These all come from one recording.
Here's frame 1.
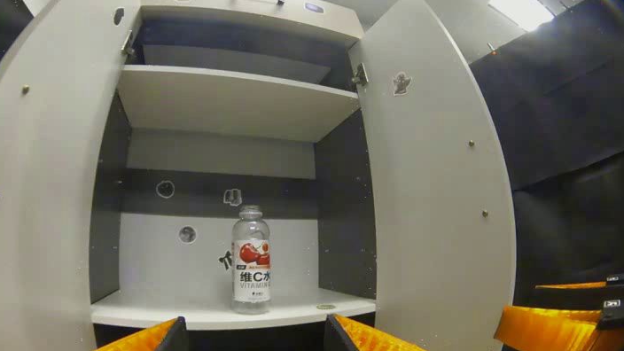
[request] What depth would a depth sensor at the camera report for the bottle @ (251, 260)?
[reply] around 39.2 cm
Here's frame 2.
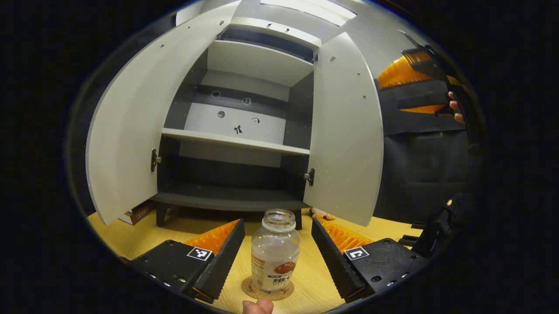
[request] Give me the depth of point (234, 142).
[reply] around 34.6 cm
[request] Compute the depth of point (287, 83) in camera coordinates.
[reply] around 63.5 cm
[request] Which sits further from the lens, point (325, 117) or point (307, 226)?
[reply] point (307, 226)
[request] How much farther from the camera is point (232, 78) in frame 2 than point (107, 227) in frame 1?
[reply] 14.0 cm
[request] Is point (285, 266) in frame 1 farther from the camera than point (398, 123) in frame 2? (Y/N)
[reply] N
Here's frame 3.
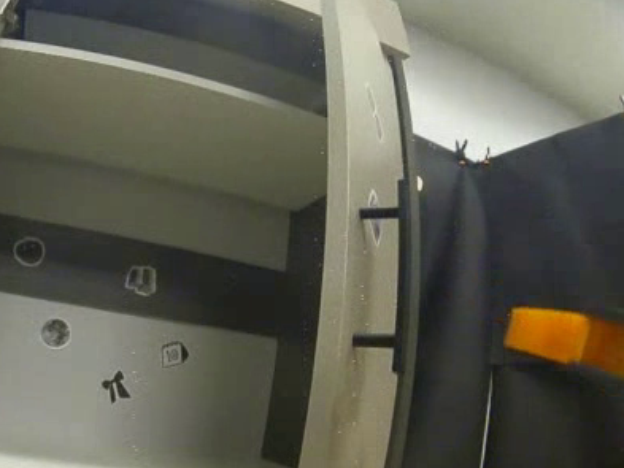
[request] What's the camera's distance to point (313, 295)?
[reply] around 67.0 cm
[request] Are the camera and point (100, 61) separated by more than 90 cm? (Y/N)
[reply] N
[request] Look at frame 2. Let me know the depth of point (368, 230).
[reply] around 41.2 cm
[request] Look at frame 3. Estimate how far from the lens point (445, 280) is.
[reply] around 127.9 cm
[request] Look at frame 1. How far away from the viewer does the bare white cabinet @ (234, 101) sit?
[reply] around 51.7 cm
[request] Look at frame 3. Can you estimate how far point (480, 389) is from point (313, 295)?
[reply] around 82.0 cm
